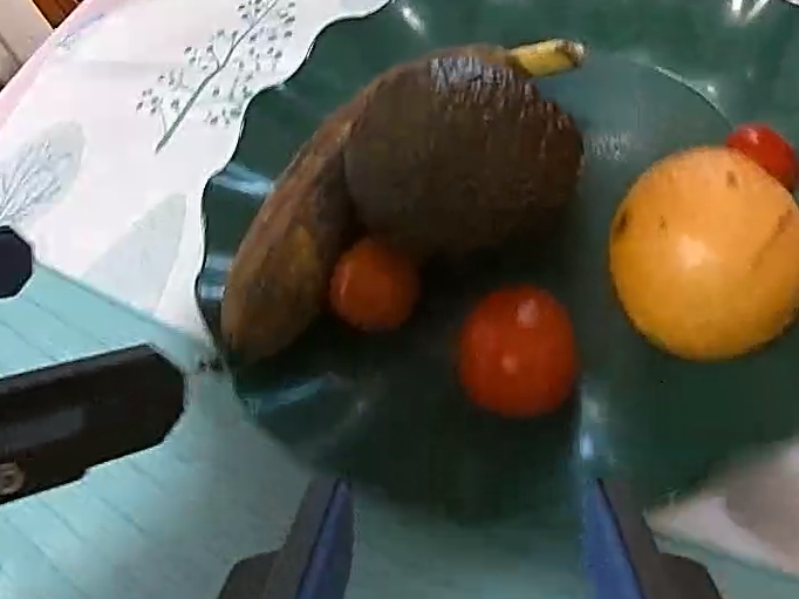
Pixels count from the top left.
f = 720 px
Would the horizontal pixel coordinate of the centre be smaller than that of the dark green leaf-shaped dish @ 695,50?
yes
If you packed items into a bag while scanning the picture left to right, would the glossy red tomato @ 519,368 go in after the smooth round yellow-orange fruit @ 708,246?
no
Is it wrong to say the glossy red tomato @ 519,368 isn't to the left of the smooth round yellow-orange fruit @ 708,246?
yes
